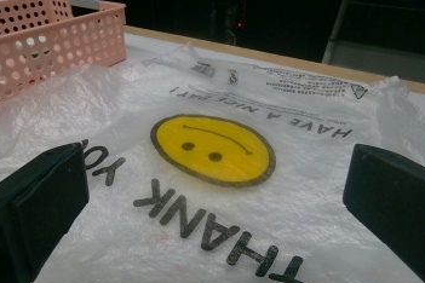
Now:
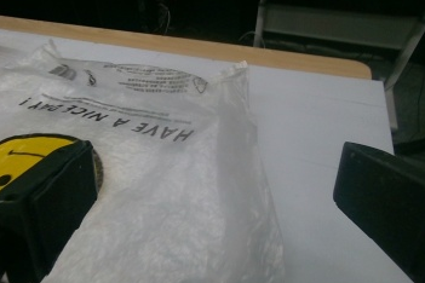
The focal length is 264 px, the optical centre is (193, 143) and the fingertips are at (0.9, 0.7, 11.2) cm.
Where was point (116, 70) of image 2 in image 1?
[266, 72]
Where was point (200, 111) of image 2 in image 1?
[357, 114]
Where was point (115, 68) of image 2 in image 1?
[265, 70]
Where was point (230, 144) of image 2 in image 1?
[396, 145]
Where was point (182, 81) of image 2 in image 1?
[337, 87]
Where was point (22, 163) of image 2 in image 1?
[198, 136]
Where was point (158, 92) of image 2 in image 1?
[311, 94]
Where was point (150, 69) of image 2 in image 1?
[300, 74]
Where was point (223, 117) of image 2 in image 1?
[385, 121]
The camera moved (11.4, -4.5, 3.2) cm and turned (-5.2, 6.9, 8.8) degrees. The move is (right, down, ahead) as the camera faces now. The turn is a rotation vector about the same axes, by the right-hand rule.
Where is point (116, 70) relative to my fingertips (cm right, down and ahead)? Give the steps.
In image 1: (266, 72)
Lens distortion: small
Corrected for the turn = (266, 72) rotated by (5.2, -6.9, -8.8) degrees = (221, 40)
Parallax in x = 221 - 116 = 105 px
Pixels from centre = 221 - 193 = 28 px
Depth = (focal length * move right - pixels from centre * move ahead) / parallax = (264 * 11.4 - 28 * 3.2) / 105 = (3009.6 - 89.6) / 105 = 2920 / 105 = 27.8 cm
Right of the camera = (x - centre x) * depth / focal length = (116 - 193) * 27.8 / 264 = -8.1 cm
Down from the camera = (y - centre y) * depth / focal length = (70 - 143) * 27.8 / 264 = -7.7 cm
Offset = (right, down, depth) - fingertips = (-8.1, -7.7, 27.8) - (0.9, 0.7, 11.2) = (-9.0, -8.4, 16.6) cm
Would closing now pinch that exact spot? no
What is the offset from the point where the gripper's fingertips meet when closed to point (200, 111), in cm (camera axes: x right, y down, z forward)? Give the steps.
In image 1: (357, 114)
Lens distortion: small
Corrected for the turn = (357, 114) rotated by (5.2, -6.9, -8.8) degrees = (311, 71)
Parallax in x = 311 - 200 = 111 px
Pixels from centre = 311 - 193 = 118 px
Depth = (focal length * move right - pixels from centre * move ahead) / parallax = (264 * 11.4 - 118 * 3.2) / 111 = (3009.6 - 377.6) / 111 = 2632 / 111 = 23.7 cm
Right of the camera = (x - centre x) * depth / focal length = (200 - 193) * 23.7 / 264 = 0.6 cm
Down from the camera = (y - centre y) * depth / focal length = (111 - 143) * 23.7 / 264 = -2.9 cm
Offset = (right, down, depth) - fingertips = (0.6, -2.9, 23.7) - (0.9, 0.7, 11.2) = (-0.3, -3.6, 12.5) cm
Would closing now pinch that exact spot? no
